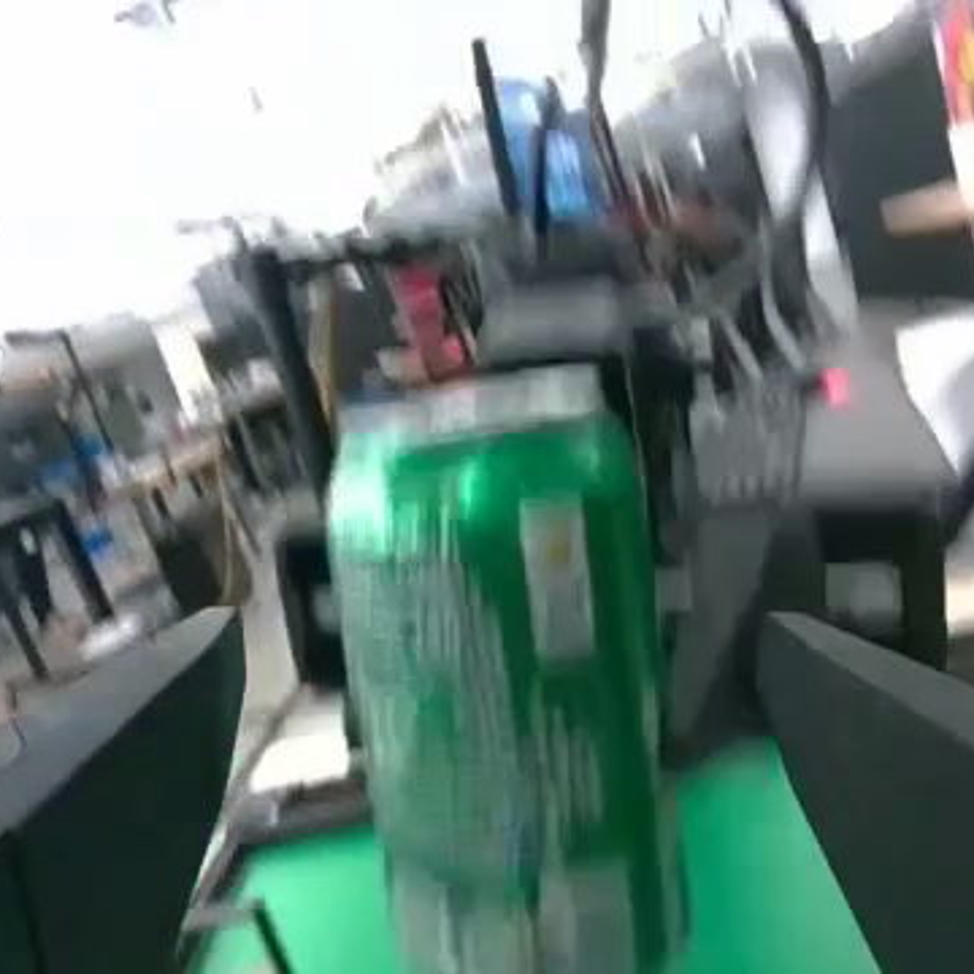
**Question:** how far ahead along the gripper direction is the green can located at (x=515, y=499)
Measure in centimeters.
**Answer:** 1.9 cm

